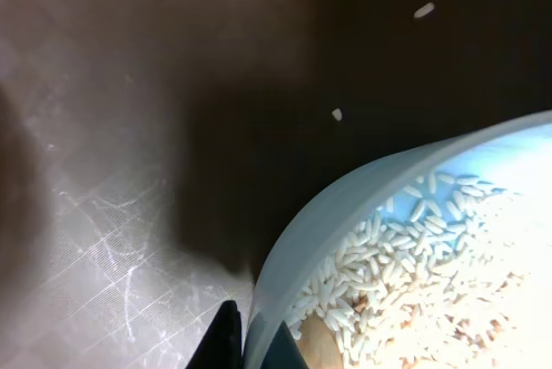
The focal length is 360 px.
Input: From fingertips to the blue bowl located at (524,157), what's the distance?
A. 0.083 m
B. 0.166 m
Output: A
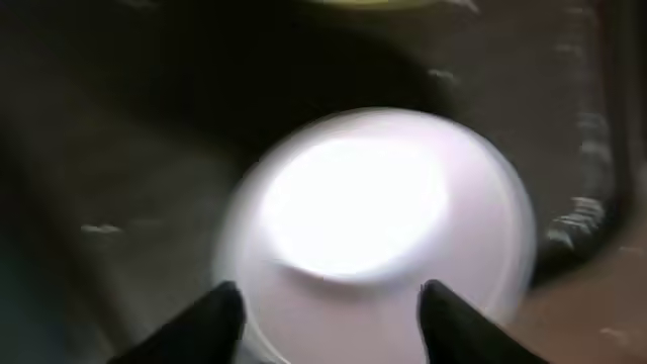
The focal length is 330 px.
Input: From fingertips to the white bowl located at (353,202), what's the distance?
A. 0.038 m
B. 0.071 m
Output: B
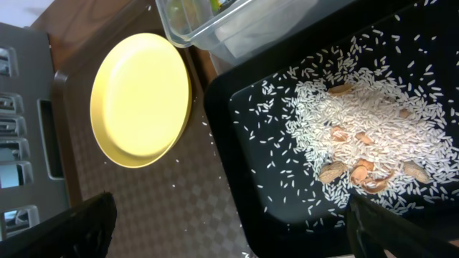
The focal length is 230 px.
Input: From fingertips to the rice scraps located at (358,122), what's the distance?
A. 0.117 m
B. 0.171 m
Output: B
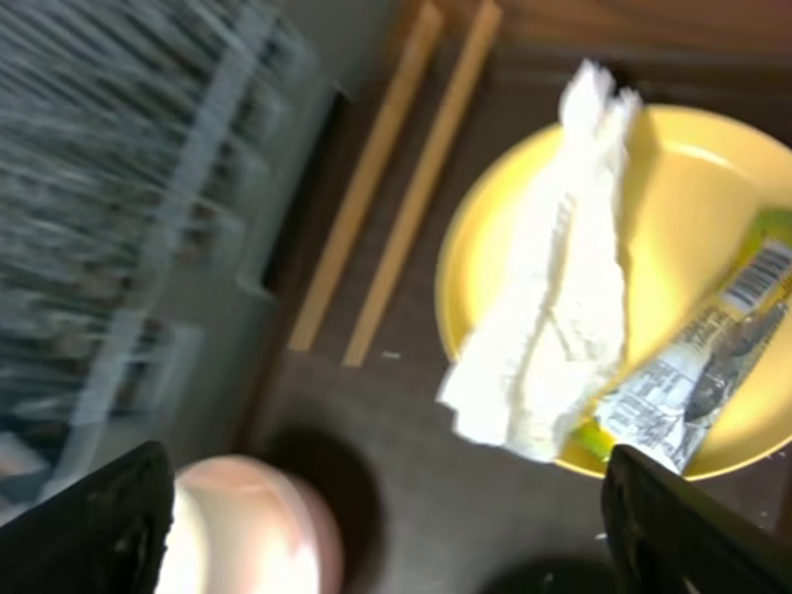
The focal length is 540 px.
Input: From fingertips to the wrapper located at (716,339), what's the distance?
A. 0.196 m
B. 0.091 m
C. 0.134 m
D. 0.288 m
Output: A
